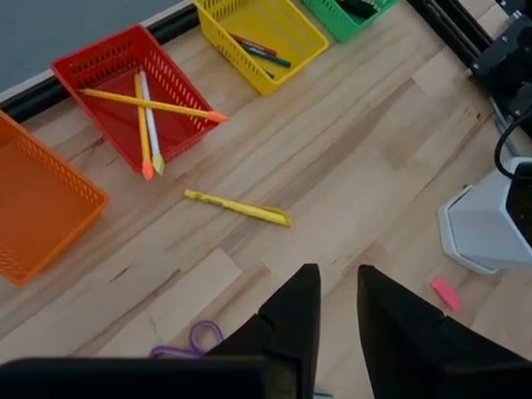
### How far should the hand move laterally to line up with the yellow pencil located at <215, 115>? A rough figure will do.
left 11 centimetres

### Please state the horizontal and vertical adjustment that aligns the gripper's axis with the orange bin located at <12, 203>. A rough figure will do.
left 32 centimetres / down 7 centimetres

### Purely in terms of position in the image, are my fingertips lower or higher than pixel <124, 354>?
higher

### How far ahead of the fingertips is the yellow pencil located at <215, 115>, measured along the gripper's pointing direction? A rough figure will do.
35 centimetres

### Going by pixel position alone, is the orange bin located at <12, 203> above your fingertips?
yes

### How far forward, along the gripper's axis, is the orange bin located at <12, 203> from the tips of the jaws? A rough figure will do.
29 centimetres

